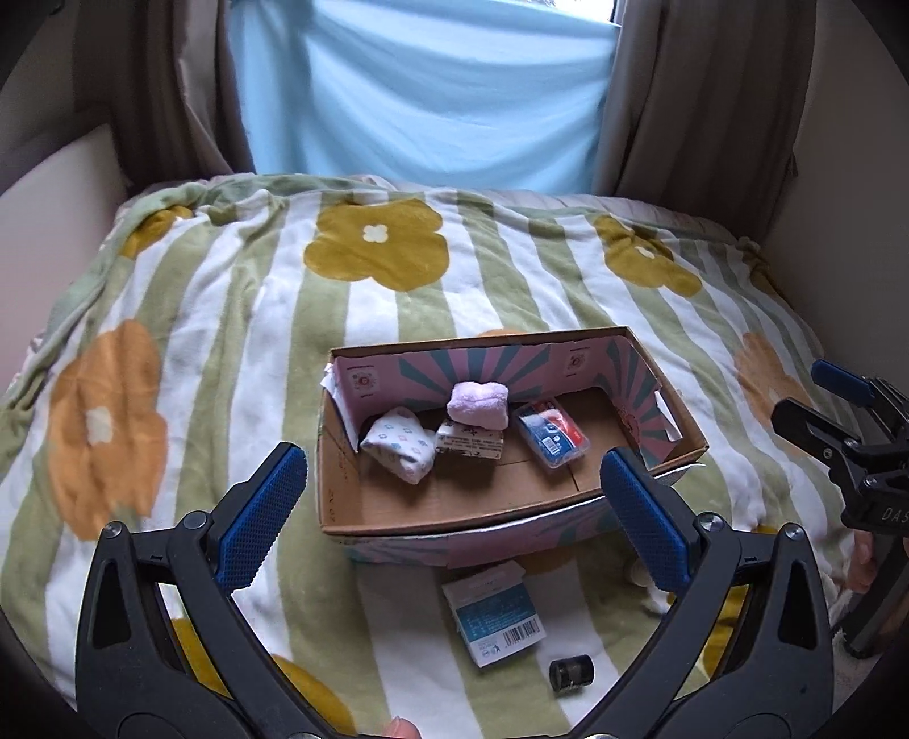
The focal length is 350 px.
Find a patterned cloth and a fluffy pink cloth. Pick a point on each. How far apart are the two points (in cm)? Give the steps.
Patterned cloth: pixel (181, 357), depth ≈ 34.9 cm
Fluffy pink cloth: pixel (475, 403), depth ≈ 31.7 cm
Gap across the image ≈ 37.0 cm
Depth gap = 34.9 - 31.7 = 3.2 cm
Straight-line distance = √(gap across the image² + depth gap²) = √(37.0² + 3.2²) = 37.1 cm
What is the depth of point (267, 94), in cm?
69.3
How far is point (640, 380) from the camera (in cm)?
33.3
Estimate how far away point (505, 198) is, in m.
0.845
